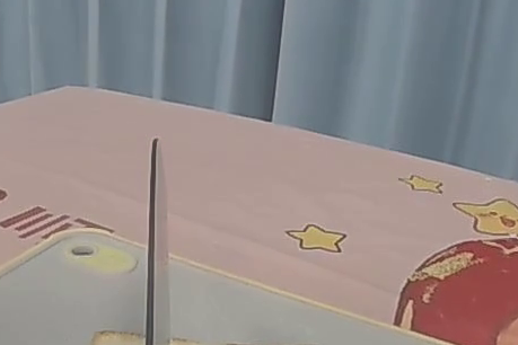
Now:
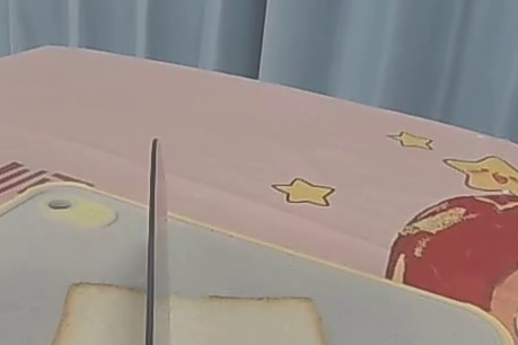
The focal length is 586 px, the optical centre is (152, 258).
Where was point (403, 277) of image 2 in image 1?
[411, 324]
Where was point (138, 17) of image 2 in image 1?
[155, 58]
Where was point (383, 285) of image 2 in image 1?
[391, 332]
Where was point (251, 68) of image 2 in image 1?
[265, 110]
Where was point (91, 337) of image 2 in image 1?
out of view
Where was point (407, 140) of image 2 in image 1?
[418, 184]
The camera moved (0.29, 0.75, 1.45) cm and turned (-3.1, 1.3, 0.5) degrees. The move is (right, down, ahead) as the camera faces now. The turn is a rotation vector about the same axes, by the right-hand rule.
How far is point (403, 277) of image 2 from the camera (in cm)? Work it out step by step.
Match in image 1: (411, 324)
Lens distortion: too large to triangulate
Depth: about 27.1 cm
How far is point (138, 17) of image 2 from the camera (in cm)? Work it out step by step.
Match in image 1: (155, 58)
Lens distortion: too large to triangulate
Depth: about 114.3 cm
